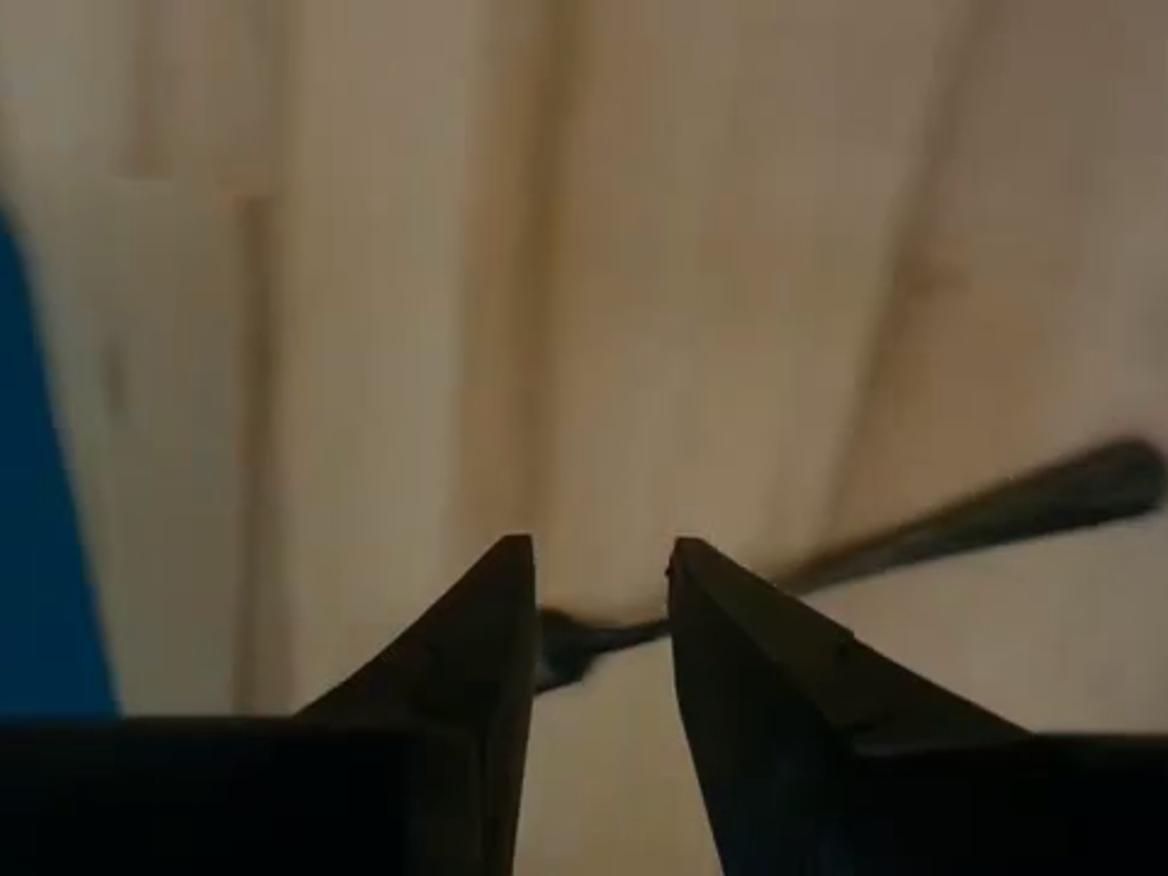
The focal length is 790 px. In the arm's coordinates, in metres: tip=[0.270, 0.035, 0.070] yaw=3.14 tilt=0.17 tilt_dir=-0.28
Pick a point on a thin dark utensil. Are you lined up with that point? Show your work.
Thin dark utensil: pixel (1103, 487)
Going straight down, the gripper lands at: (648, 420)
Error right in the image ~ 0.105 m
Error up in the image ~ -0.014 m
Image right, in the arm's axes = (cos(yaw), sin(yaw)) = (cos(3.14), sin(3.14)) = (-1.000, 0.002)
Image up, in the arm's axes = (-sin(yaw), cos(yaw)) = (-0.002, -1.000)
Move = error right * image right + error up * image up = 0.105 * (-1.000, 0.002) + (-0.014) * (-0.002, -1.000) = (-0.105, 0.014) m
Target = tip + move = (0.270, 0.035) + (-0.105, 0.014) = (0.165, 0.049) m
Length of the move = sqrt((-0.105)**2 + 0.014**2) = 0.106 m
Lined up (within 0.02 m)? 0.106 >= 0.02, so no
